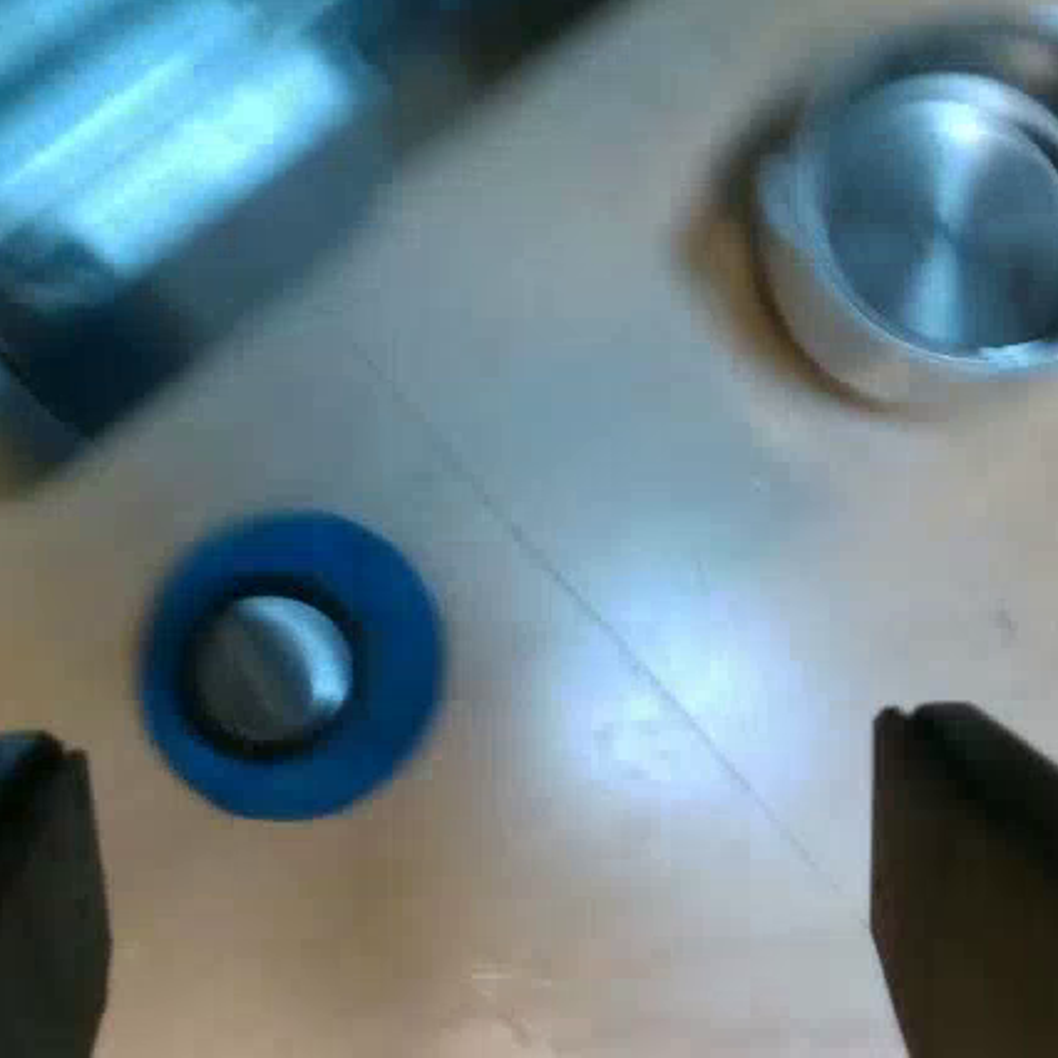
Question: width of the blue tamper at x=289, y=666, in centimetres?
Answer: About 5 cm.

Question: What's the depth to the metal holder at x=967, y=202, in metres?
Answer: About 0.25 m.

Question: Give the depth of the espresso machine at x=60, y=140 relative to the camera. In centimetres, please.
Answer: About 21 cm.

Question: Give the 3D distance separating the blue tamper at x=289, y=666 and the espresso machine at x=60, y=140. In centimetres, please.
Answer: About 9 cm.

